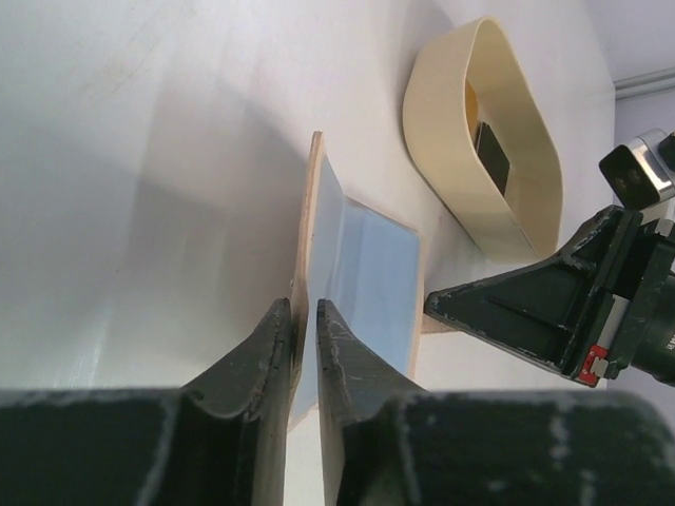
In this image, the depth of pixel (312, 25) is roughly 0.22 metres.
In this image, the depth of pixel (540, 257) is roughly 0.36 metres.
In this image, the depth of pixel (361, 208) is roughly 0.24 metres.
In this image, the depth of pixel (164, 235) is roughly 0.16 metres.
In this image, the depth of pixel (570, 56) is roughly 0.59 metres.
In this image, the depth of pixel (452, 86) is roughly 0.25 metres.
